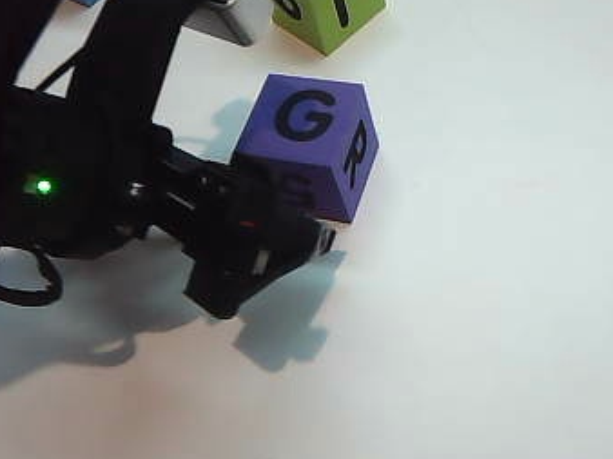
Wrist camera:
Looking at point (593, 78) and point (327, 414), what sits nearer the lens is point (327, 414).
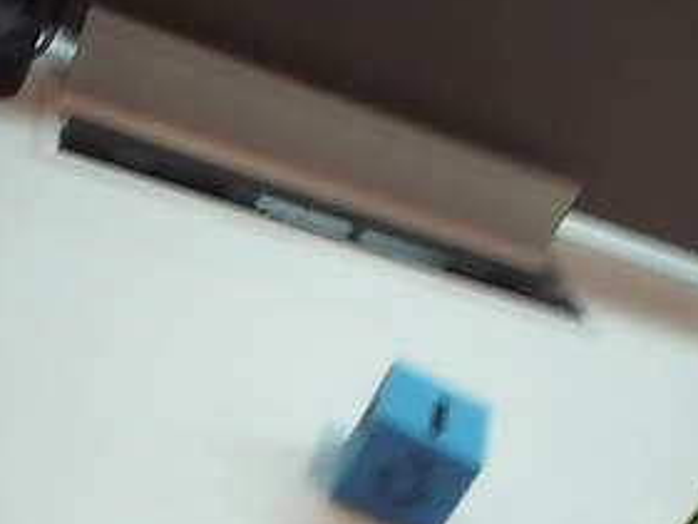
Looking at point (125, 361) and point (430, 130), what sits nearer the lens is point (125, 361).
